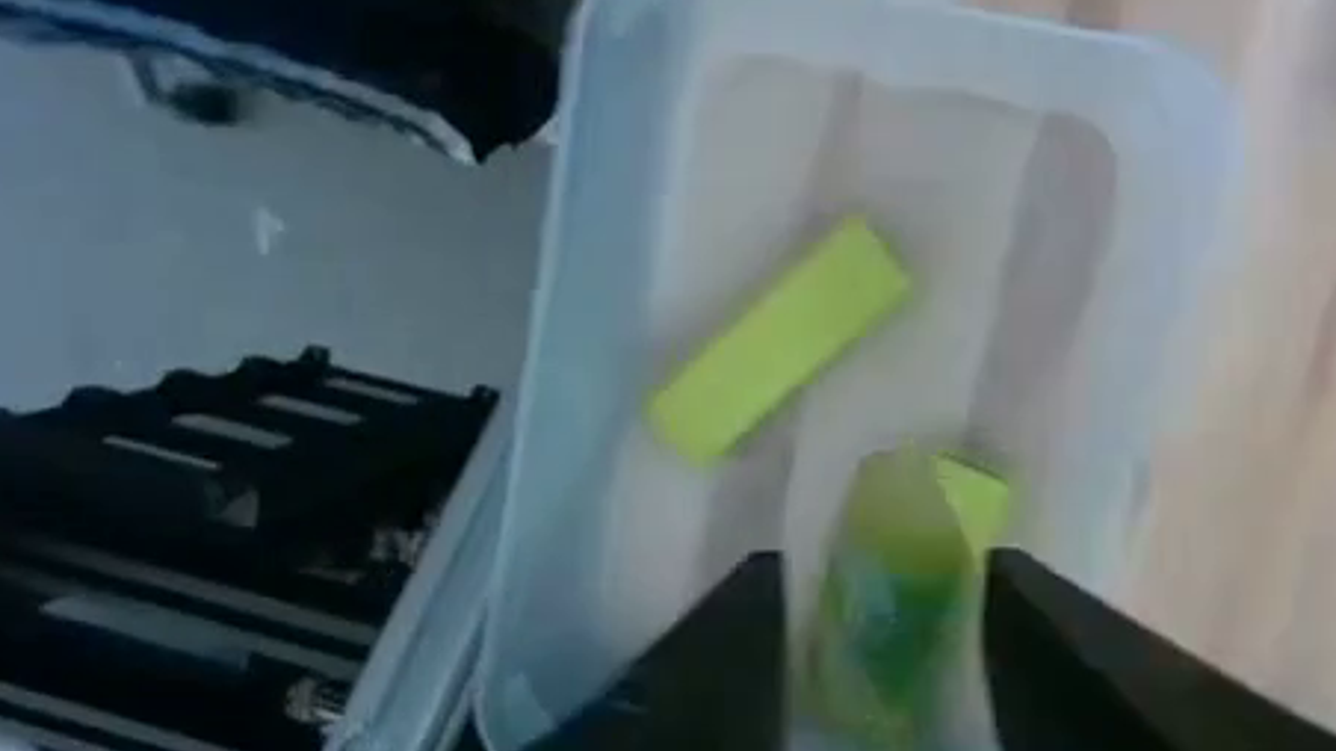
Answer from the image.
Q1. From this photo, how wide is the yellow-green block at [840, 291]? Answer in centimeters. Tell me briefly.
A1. Something like 2.4 centimeters.

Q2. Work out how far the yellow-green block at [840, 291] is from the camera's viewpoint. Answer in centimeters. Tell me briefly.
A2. Maybe 24.2 centimeters.

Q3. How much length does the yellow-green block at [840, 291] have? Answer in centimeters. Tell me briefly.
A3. Estimated 7.7 centimeters.

